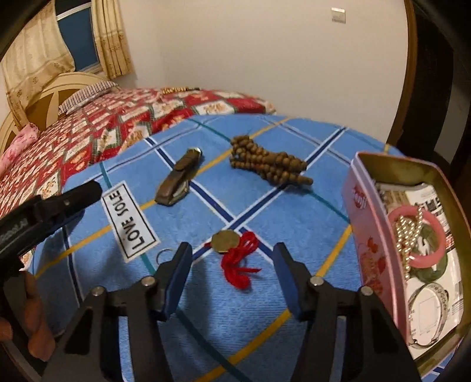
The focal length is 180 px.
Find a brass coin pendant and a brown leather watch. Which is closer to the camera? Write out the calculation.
Brass coin pendant: pixel (225, 240), depth: about 14.0 cm
Brown leather watch: pixel (179, 181), depth: about 18.0 cm
Comparison: 14.0 < 18.0
Closer: brass coin pendant
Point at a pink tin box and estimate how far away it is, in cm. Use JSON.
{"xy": [367, 235], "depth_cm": 10.8}
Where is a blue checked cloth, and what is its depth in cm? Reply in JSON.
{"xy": [294, 212], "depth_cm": 15.5}
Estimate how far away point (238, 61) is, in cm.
112.2
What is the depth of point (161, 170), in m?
0.202
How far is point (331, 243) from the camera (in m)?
0.131
